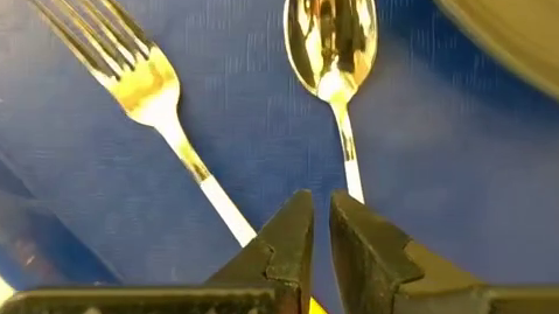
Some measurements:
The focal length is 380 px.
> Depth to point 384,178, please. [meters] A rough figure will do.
Around 0.15m
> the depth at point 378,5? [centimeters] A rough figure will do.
Around 15cm
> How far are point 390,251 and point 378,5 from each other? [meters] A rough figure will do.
Around 0.12m
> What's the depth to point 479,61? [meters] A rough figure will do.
Around 0.15m
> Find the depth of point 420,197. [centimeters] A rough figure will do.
Around 15cm
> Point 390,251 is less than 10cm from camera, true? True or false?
True
